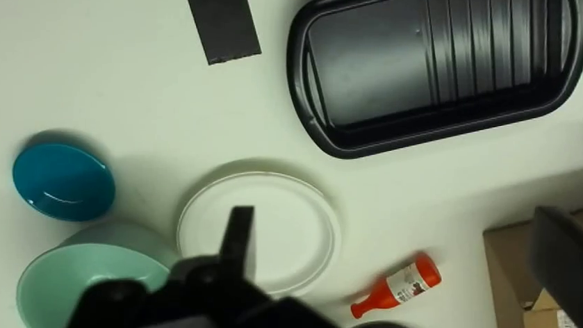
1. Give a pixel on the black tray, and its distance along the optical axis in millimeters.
(436,47), 452 mm
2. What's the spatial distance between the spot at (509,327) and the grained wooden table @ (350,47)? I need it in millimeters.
no grained wooden table in this image
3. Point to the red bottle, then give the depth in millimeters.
(399,287), 564 mm
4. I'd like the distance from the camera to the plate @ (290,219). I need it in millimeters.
545
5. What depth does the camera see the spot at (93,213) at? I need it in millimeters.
531
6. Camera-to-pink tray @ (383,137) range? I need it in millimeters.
no pink tray visible
